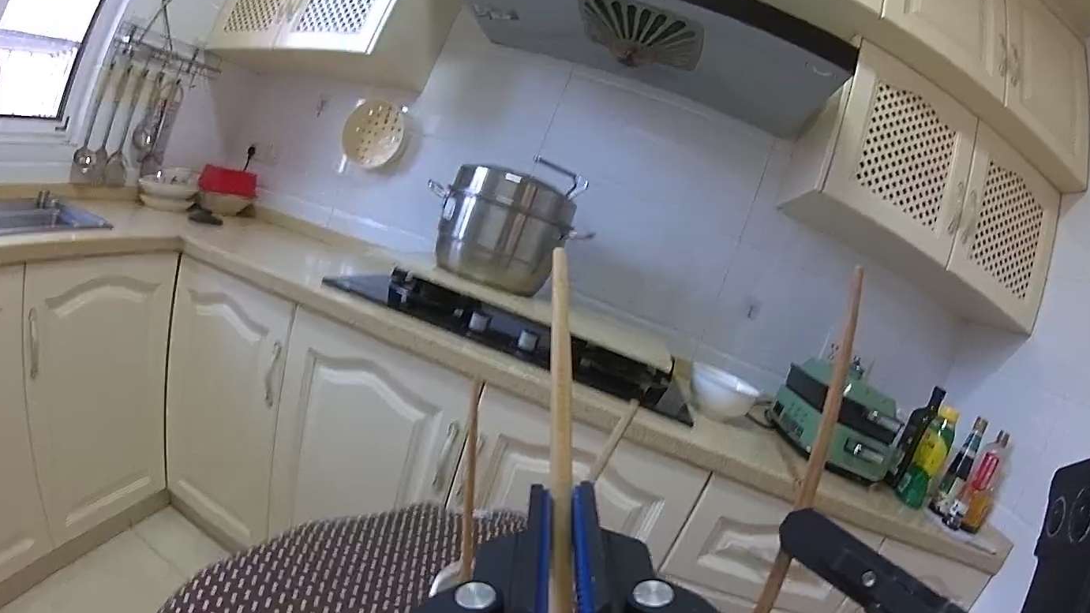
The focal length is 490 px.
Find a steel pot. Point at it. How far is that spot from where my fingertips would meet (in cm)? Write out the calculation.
Where the fingertips would meet: at (554, 503), depth ≈ 13.1 cm
Steel pot: at (501, 225), depth ≈ 95.3 cm
Forward = object depth - fingertip depth = 95.3 - 13.1 = 82.2 cm
Right of the fingertips ≈ -11.0 cm
Down from the fingertips ≈ -34.5 cm
Straight-line distance = √(forward² + right² + down²) = √(82.2² + (-11.0)² + (-34.5)²) = 89.8 cm
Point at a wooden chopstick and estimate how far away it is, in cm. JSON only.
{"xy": [562, 356], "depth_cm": 18.0}
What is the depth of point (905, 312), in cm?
117.1
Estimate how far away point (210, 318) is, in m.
0.877
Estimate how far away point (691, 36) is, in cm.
85.9
